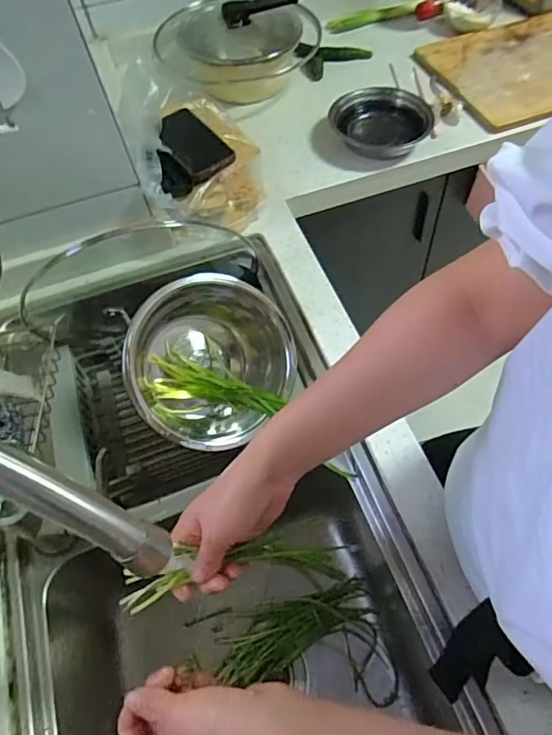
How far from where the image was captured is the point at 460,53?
3.352 ft

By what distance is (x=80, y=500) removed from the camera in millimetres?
289

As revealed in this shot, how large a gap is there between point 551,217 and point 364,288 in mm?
872

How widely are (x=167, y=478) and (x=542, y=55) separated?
1092 mm

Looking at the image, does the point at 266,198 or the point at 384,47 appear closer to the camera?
the point at 266,198

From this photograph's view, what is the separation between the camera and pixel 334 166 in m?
0.870

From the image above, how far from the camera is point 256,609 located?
72.8cm

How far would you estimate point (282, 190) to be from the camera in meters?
0.832

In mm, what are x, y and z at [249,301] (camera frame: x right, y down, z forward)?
(-31, -86, 653)

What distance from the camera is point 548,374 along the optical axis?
0.914 feet

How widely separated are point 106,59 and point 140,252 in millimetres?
570

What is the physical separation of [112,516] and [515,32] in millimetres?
1264

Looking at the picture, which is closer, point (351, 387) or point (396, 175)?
point (351, 387)

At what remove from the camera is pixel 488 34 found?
3.433 feet

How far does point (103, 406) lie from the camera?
0.788m

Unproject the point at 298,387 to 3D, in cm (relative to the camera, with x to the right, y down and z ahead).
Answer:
(3.3, 2.7, 71.2)

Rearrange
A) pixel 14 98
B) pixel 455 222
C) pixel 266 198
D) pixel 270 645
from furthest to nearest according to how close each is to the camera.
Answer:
pixel 455 222
pixel 266 198
pixel 270 645
pixel 14 98

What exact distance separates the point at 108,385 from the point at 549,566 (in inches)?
26.76

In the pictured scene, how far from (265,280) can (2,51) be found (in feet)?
1.360

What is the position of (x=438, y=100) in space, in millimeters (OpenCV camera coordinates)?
(314, -514, 942)

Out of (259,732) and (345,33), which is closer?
(259,732)

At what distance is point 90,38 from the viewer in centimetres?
104.6

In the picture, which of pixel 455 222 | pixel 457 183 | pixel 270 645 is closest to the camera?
pixel 270 645
